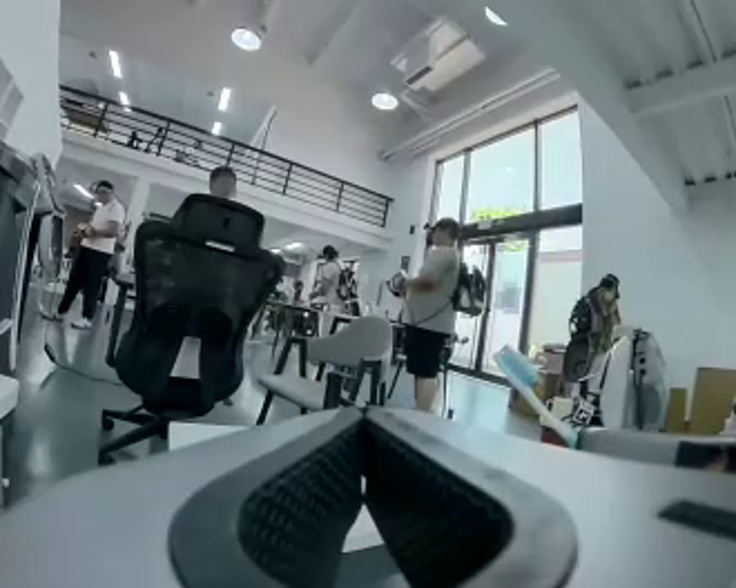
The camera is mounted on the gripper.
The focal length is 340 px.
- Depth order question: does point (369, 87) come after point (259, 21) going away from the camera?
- Yes.
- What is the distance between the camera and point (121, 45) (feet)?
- About 13.4 ft from the camera.
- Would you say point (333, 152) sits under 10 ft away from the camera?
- No.
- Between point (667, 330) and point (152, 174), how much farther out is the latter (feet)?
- 5.6 ft farther.
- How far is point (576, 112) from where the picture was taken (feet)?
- I'd say 13.6 ft.
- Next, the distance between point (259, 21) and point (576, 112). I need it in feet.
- About 18.5 ft apart.
